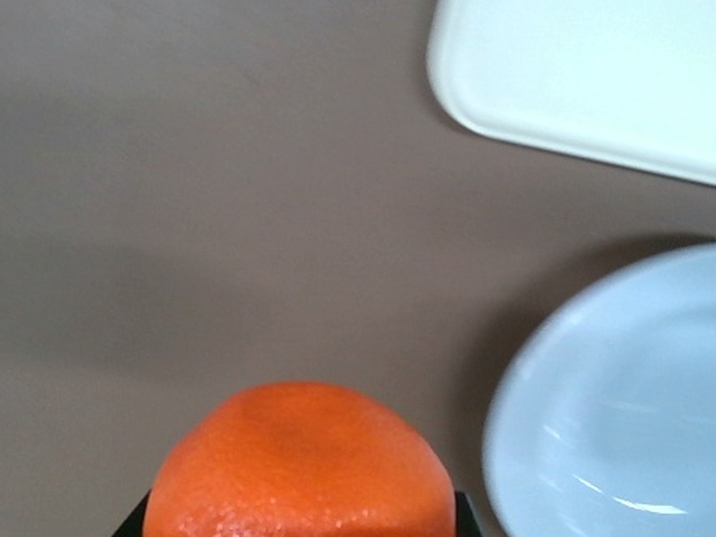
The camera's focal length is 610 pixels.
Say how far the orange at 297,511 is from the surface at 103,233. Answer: about 256mm
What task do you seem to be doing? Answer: I seem to be picking up or moving an orange fruit, perhaps to put it in a dish.
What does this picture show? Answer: It shows an orange citrus fruit at the gripper, over a grey-brown surface with a pale round dish and a white round-cornered object at the right.
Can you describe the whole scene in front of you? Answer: An orange fruit, probably an orange or a mandarin, is at the bottom of the view, with dark gripper parts showing on either side of it. Below is a plain grey-brown surface with a shiny, pale round dish on the right. A white, flat-looking item with a rounded corner is partly in view at the top right.
